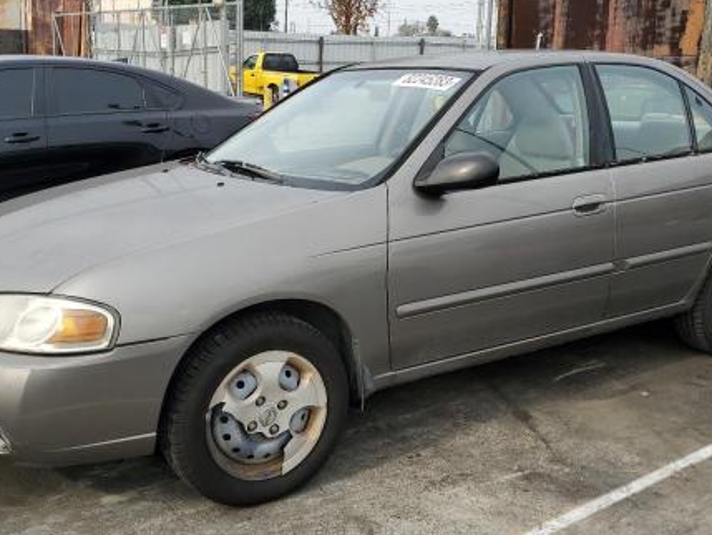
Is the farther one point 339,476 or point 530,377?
point 530,377

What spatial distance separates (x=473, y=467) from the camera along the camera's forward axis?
3.38 meters

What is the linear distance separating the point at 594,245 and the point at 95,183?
2.26 m

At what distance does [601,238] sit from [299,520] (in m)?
1.88

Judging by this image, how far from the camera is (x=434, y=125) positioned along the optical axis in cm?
350

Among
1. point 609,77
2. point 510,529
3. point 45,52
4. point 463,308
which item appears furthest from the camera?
point 45,52

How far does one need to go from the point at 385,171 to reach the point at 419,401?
1.24 meters

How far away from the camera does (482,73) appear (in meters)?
3.71

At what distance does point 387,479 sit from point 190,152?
4513 mm

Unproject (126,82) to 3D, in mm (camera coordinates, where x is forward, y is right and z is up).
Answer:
(6983, -1870, 1510)

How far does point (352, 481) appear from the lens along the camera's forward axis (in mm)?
3273

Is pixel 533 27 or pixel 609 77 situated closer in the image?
pixel 609 77

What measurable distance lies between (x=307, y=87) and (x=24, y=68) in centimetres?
322

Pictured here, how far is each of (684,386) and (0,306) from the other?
3208 millimetres

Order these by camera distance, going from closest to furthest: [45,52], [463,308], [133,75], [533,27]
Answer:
1. [463,308]
2. [133,75]
3. [533,27]
4. [45,52]

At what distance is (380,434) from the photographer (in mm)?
3679

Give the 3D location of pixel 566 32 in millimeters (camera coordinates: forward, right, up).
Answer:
(11027, 2723, 3031)

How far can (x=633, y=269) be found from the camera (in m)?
4.03

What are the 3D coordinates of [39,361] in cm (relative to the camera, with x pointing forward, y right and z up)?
(265, -99, -29)

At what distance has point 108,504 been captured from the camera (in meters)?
3.10

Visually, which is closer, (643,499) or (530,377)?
(643,499)

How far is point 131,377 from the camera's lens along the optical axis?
8.93 ft

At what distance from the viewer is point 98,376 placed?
2.68 m
